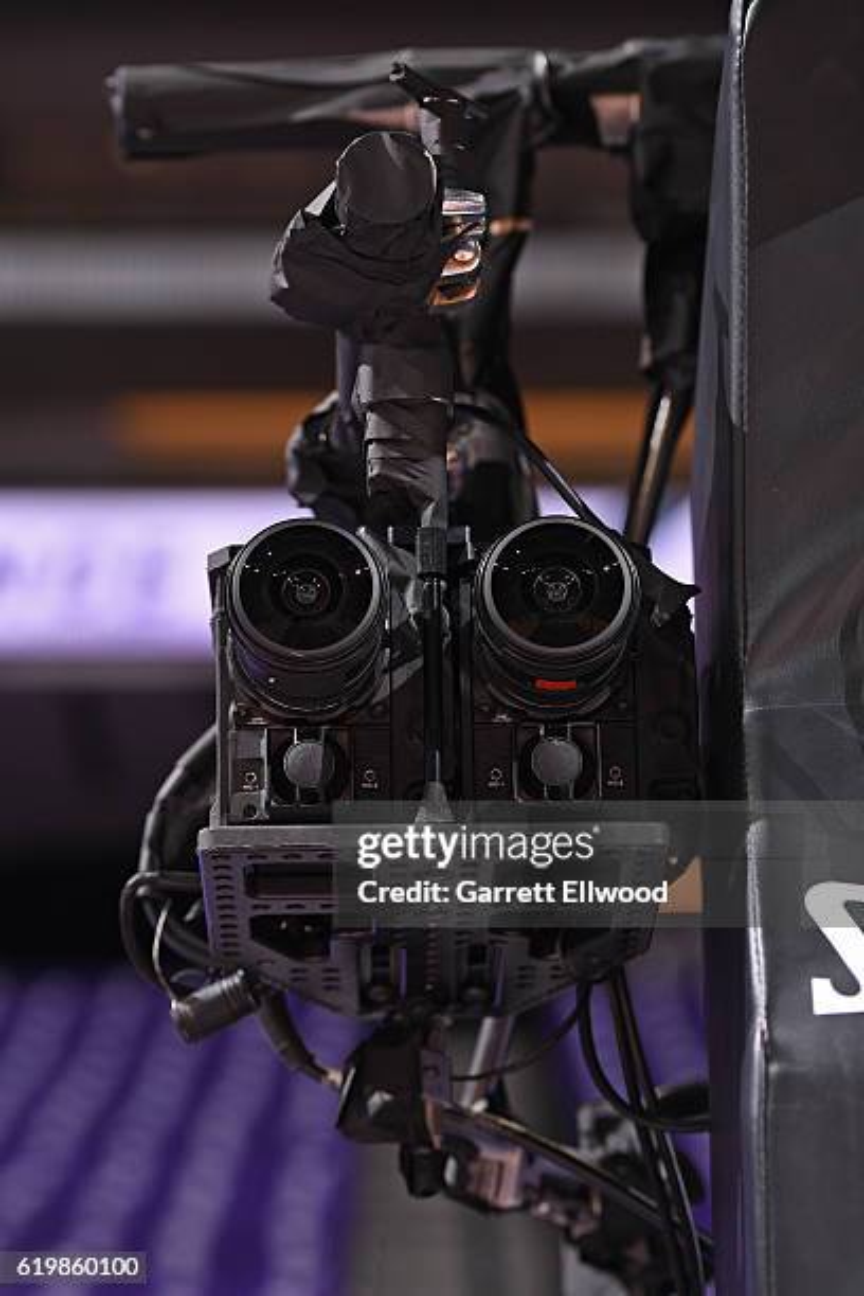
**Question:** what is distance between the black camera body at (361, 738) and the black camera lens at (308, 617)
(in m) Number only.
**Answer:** 0.07

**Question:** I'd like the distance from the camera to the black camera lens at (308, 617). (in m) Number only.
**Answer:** 1.22

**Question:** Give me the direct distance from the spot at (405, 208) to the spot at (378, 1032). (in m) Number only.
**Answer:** 0.45

